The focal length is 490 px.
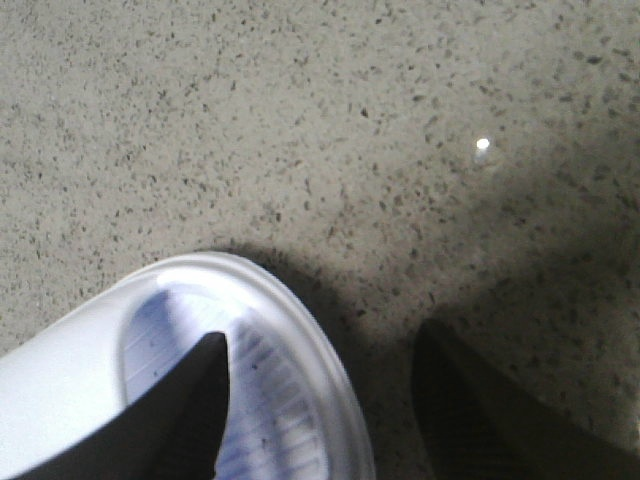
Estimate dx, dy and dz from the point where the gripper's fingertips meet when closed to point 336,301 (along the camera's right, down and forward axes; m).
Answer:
(0.003, -0.011, 0.025)

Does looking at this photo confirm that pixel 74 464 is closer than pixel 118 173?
Yes

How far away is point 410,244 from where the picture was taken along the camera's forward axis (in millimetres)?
136

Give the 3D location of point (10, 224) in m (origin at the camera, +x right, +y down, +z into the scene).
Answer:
(-0.138, -0.002, 0.217)

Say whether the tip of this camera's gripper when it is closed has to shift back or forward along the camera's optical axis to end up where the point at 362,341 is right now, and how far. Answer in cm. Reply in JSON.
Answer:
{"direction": "forward", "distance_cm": 1.9}

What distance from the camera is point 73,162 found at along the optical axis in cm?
20.6

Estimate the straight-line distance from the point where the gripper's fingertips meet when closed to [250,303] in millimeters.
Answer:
24

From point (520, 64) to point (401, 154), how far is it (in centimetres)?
3.9

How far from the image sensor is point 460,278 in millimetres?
129

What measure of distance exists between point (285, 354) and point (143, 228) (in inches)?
3.58

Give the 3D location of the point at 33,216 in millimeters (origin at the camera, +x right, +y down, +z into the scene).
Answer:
(-124, -6, 211)

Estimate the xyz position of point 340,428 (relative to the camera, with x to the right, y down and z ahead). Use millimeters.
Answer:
(4, 44, 109)

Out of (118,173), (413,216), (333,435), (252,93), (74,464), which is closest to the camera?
(74,464)

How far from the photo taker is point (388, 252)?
0.138m

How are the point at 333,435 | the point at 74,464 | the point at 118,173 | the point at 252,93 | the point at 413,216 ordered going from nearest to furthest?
the point at 74,464 → the point at 333,435 → the point at 413,216 → the point at 252,93 → the point at 118,173

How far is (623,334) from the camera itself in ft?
0.363

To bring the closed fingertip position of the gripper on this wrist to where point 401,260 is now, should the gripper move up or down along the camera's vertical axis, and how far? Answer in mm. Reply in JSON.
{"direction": "up", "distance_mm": 23}

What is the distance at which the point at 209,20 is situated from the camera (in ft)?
0.617

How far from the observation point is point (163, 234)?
0.580ft

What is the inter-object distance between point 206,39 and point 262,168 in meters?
0.061

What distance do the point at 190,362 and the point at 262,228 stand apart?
0.068 m

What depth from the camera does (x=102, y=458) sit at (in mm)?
67

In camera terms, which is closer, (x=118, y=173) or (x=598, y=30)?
(x=598, y=30)

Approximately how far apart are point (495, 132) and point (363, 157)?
3.8cm

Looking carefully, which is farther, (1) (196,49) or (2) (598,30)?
(1) (196,49)

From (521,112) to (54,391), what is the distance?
0.459ft

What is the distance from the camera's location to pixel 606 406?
0.109 metres
